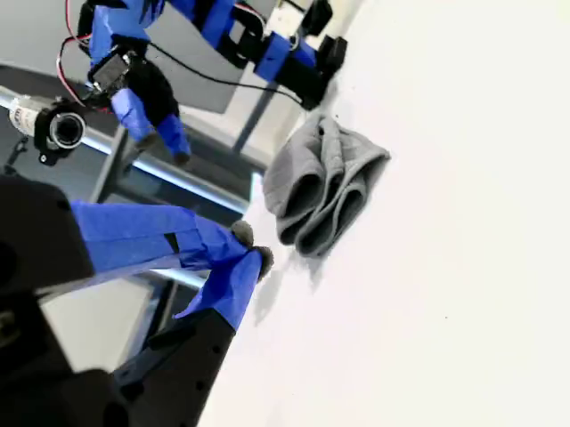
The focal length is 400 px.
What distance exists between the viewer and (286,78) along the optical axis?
606 millimetres

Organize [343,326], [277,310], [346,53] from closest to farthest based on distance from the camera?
[343,326] < [277,310] < [346,53]

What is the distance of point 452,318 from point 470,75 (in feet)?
0.55

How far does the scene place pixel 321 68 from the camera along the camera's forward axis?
610mm

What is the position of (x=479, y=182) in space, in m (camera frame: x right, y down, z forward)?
(0.099, -0.016, 0.209)

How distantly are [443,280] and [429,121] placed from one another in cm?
13.3

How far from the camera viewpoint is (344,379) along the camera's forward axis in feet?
0.78

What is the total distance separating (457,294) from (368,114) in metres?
0.25

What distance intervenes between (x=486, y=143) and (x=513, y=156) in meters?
0.02

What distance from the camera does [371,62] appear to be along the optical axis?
1.510 feet

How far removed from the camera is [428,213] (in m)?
0.23

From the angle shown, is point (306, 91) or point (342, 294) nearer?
point (342, 294)

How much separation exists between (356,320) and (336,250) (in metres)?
0.08

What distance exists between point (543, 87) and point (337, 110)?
310mm

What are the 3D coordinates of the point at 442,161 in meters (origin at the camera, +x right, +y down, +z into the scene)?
(0.094, -0.032, 0.248)

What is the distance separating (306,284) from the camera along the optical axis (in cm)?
34.0

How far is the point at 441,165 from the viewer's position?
0.807 ft

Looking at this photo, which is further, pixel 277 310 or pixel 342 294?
pixel 277 310

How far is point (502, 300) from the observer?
0.17 m

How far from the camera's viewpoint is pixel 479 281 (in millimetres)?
180

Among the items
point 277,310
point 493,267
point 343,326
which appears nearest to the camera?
point 493,267

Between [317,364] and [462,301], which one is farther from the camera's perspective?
[317,364]

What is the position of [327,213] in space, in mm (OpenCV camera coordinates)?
(33, 1, 337)
